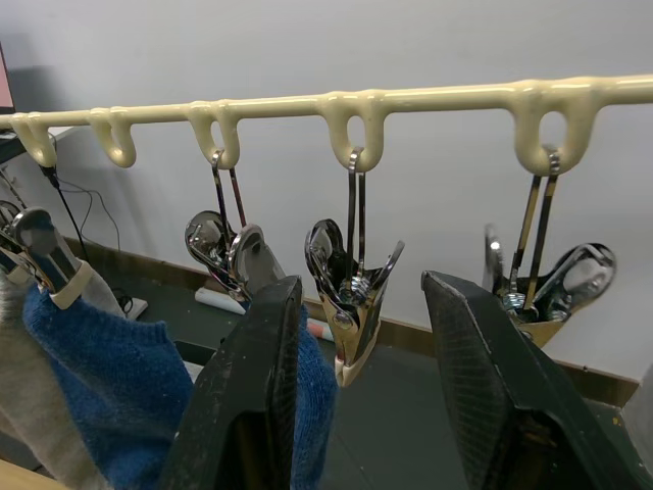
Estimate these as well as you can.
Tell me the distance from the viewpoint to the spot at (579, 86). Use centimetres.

Maybe 10.9 cm.

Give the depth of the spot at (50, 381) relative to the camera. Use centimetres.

It's roughly 21.5 cm from the lens.

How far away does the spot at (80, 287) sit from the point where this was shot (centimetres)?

The camera is 16.4 cm from the spot at (80, 287).

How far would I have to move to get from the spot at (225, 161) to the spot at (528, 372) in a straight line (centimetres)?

It's about 14.3 cm.

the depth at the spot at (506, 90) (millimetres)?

It's 116 mm away.

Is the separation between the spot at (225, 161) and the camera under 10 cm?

no

